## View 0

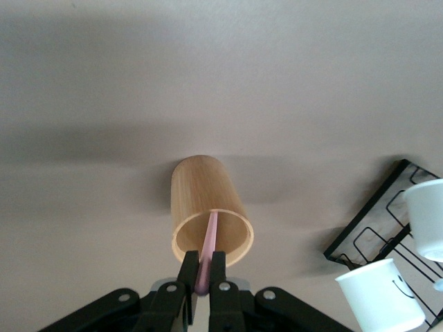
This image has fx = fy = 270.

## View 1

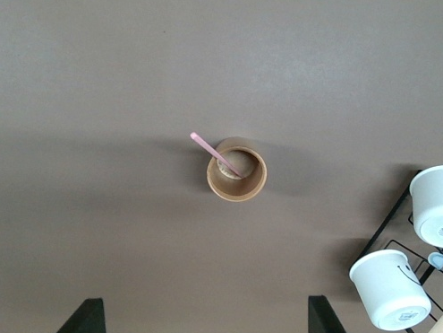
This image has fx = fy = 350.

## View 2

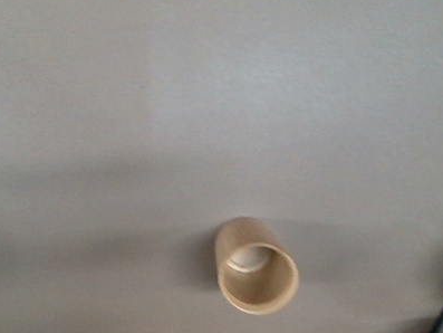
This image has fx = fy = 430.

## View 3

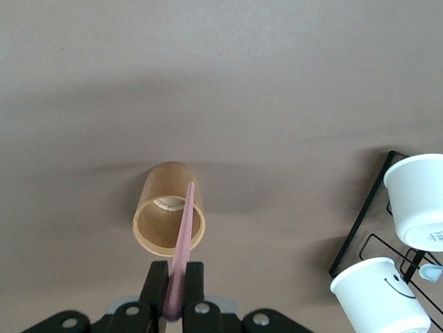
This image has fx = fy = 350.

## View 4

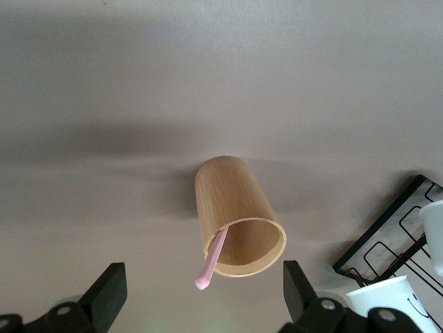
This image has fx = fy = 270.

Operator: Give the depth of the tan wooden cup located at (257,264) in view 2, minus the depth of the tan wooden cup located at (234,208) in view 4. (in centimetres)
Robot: 30.0 centimetres
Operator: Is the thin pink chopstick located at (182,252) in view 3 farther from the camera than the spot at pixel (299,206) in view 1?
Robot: No
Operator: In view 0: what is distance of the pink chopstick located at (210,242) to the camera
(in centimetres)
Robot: 17.7 centimetres
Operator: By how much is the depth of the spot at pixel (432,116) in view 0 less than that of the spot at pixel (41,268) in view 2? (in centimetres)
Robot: 16.5 centimetres
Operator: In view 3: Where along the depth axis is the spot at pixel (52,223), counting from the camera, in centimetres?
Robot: 52.3 centimetres
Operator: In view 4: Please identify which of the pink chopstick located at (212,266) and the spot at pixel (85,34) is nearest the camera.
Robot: The pink chopstick located at (212,266)
